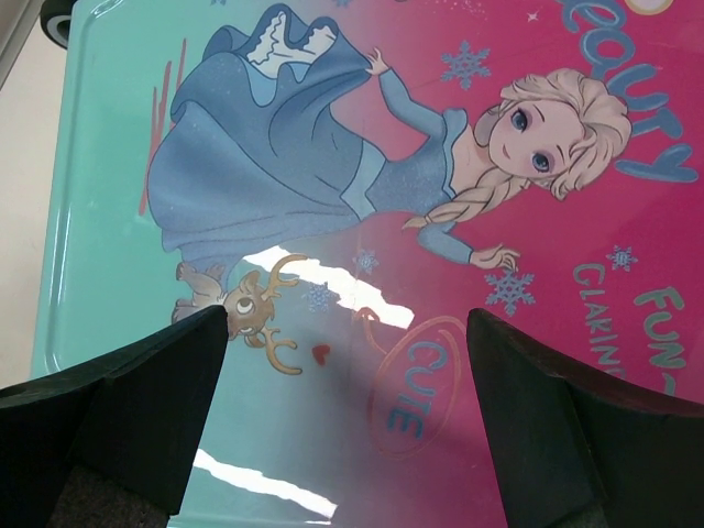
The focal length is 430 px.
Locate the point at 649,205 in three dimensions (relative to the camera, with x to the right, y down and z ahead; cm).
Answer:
(11.3, -2.2, 16.7)

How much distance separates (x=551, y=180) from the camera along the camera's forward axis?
0.582 ft

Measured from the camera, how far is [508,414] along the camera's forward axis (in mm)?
104

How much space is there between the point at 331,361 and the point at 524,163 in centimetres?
11.7

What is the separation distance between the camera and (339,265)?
7.46 inches

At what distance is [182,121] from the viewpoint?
0.728 ft

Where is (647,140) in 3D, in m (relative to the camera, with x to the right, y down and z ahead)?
(0.114, -0.048, 0.171)

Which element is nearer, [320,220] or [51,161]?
[320,220]

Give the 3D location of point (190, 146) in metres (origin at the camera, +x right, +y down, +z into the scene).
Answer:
(-0.086, -0.058, 0.217)

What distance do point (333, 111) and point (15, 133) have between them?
58.0cm

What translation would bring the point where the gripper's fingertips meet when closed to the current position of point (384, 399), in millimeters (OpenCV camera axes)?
(15, 39, 31)

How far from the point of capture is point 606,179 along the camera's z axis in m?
0.173

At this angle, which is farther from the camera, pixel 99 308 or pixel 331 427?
pixel 99 308

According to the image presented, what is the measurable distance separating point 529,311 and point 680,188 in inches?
2.93

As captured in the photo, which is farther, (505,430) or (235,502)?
(235,502)

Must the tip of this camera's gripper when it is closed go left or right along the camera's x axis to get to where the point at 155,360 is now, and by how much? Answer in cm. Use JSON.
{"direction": "left", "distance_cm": 4.2}

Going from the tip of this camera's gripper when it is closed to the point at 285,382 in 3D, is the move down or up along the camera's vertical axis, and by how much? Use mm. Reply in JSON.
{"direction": "down", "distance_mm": 35}

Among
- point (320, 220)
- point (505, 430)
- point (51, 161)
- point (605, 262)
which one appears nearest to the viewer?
point (505, 430)

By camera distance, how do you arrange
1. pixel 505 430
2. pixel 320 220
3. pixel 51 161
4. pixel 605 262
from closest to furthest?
pixel 505 430
pixel 605 262
pixel 320 220
pixel 51 161

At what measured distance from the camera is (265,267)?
20.2 centimetres

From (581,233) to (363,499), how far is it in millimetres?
140

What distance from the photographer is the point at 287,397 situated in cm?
19.0

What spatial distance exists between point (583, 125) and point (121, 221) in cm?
22.4

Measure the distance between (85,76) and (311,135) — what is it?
0.145 m

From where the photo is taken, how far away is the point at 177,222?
0.703 ft

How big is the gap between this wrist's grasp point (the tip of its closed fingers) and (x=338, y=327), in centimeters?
3.7

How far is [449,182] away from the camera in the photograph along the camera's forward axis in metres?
0.186
